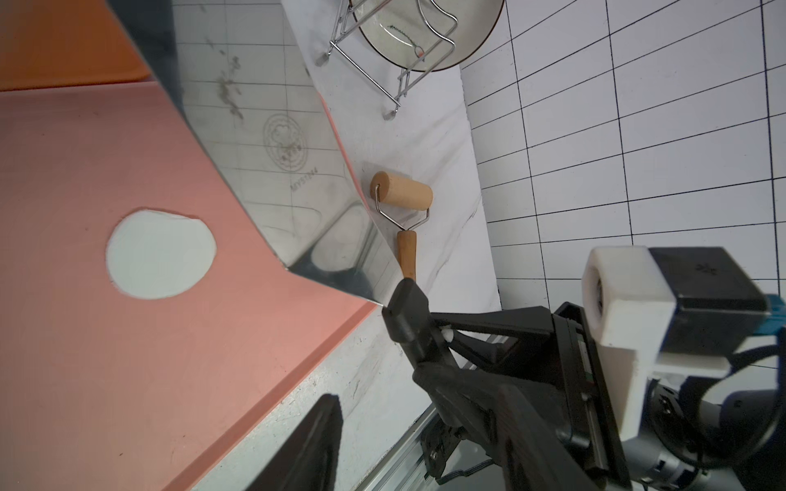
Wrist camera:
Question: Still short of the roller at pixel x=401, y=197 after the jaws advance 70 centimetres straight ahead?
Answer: Nope

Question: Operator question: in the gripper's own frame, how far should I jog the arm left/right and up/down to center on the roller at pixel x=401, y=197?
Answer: Right by 0.4 centimetres, down by 3.1 centimetres

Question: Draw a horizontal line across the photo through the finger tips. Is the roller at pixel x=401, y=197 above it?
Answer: Yep

